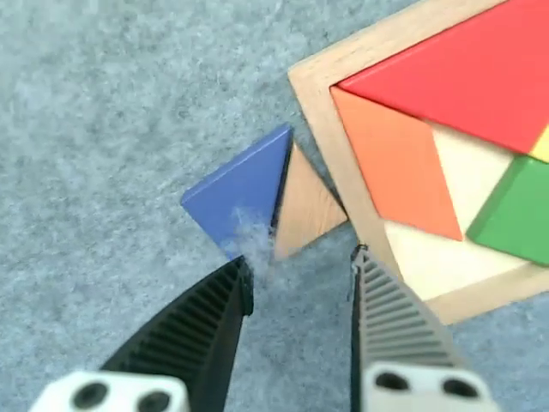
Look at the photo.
1. Where in the image can you see the square wooden tray? It may not be in the frame, in which case answer not visible.
column 317, row 112
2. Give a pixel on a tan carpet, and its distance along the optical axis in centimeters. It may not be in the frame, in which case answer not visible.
not visible
3. does the grey carpet @ column 103, row 103 sit further than 30 centimetres away from the lens
Yes or no? It may not be in the frame, in which case answer not visible.
No
